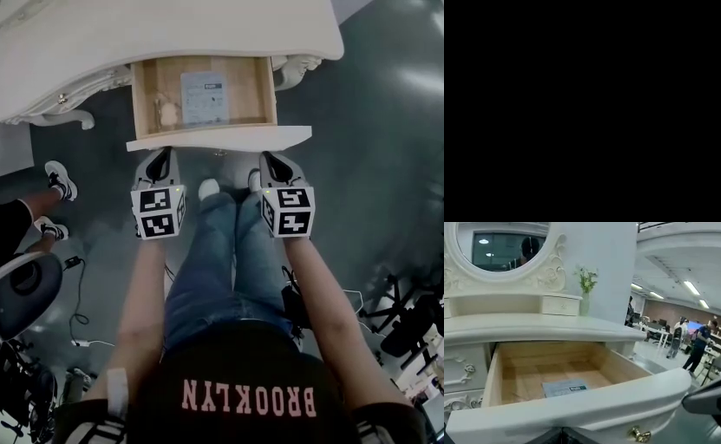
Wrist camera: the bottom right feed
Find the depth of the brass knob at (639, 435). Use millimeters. 131 millimeters
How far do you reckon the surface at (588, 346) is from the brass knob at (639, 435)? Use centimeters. 30.7 centimeters
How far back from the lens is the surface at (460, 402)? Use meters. 0.178 meters
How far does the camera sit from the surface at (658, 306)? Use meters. 5.300 meters
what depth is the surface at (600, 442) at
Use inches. 2.5 inches
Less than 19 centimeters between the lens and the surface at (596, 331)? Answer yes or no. No
